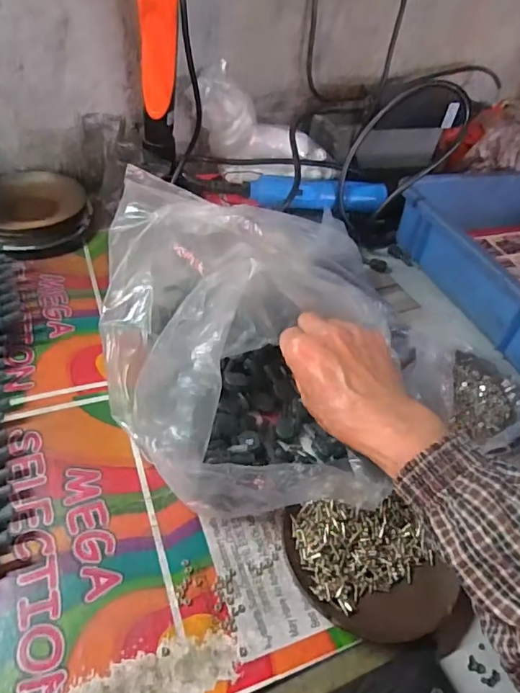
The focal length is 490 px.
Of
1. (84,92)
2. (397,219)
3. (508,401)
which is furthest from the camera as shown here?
(397,219)

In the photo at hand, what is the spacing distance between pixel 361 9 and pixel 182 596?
2.157 ft

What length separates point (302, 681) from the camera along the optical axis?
0.274 meters

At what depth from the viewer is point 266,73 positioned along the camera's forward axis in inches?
23.72

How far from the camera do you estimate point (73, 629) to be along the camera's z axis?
27.8cm

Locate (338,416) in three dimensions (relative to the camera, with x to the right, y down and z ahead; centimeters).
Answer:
(5.2, 4.6, 32.5)

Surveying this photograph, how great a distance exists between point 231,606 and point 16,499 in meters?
0.156

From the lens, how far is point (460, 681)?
0.288 meters

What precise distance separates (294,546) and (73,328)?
0.893ft

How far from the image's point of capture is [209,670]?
27.0cm

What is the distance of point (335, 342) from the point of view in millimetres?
337

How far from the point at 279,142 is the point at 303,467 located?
410 millimetres

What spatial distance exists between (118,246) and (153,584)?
0.875 ft

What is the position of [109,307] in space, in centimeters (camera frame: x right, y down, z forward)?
(-12.1, -3.1, 39.6)

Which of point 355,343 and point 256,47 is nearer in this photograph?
point 355,343

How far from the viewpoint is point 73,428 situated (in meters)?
0.369

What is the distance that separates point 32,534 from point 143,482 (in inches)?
2.93

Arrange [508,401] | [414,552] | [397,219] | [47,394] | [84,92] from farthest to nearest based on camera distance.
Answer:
[397,219]
[84,92]
[508,401]
[47,394]
[414,552]

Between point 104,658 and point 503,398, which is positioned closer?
point 104,658

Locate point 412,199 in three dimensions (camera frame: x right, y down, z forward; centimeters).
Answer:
(16.9, -16.3, 54.8)

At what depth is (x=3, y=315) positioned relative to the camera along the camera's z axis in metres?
0.406

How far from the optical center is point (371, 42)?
63.1cm
